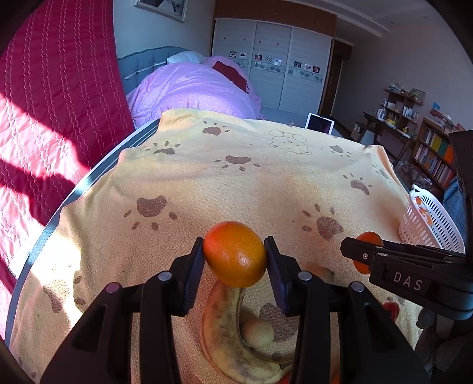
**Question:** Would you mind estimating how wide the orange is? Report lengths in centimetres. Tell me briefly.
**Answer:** The orange measures 3.4 cm across.

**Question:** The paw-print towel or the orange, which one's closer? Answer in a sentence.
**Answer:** Weighing the orange against the paw-print towel for camera distance, the nearer is the orange.

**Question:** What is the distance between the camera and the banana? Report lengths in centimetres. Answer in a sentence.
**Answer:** In camera coordinates, the banana has a depth of 10.2 cm.

